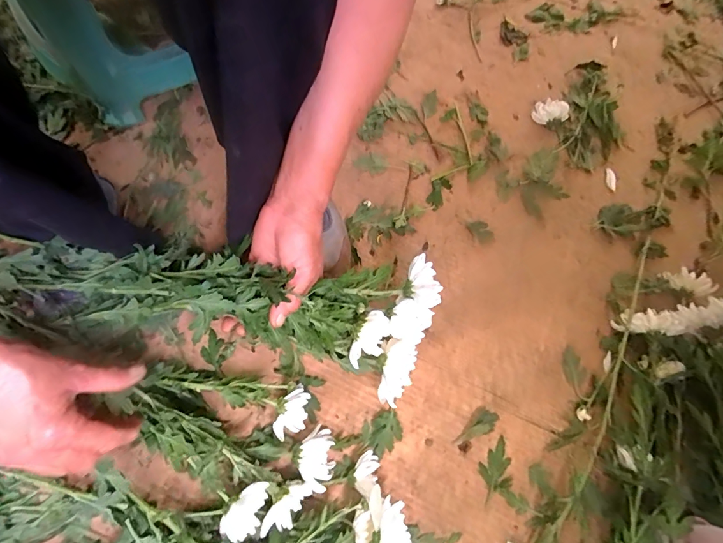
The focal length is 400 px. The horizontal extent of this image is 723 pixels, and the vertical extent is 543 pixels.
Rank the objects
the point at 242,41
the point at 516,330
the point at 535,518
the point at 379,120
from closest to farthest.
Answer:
the point at 242,41 < the point at 535,518 < the point at 516,330 < the point at 379,120

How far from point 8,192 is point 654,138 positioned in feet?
2.419

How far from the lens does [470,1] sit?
68.4 centimetres

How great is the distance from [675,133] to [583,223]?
0.689 feet

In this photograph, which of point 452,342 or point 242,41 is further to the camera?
point 452,342

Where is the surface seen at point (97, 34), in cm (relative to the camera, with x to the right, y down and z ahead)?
(-30.6, -27.4, 44.8)

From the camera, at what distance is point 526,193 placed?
1.801 feet

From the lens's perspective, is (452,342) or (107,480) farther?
(452,342)

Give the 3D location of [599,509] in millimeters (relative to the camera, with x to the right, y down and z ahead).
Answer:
(242, 243, 418)

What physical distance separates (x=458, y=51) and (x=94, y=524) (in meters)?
0.765

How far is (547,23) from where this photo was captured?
67.6 centimetres

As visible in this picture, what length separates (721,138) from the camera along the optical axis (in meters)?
0.581

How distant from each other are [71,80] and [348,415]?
0.550 m

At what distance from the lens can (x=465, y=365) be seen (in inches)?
18.11

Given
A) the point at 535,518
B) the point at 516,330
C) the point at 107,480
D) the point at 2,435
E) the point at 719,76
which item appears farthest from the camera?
the point at 719,76

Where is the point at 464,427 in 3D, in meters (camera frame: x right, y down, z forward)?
(0.110, 0.168, 0.437)

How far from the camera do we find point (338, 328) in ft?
1.277

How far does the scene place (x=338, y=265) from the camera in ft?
1.511

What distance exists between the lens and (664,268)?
0.509 meters

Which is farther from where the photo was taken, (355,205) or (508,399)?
(355,205)

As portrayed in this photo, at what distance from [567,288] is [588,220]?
0.106 metres

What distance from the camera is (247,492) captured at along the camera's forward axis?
0.361 m

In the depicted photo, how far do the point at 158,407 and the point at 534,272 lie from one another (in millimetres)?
450
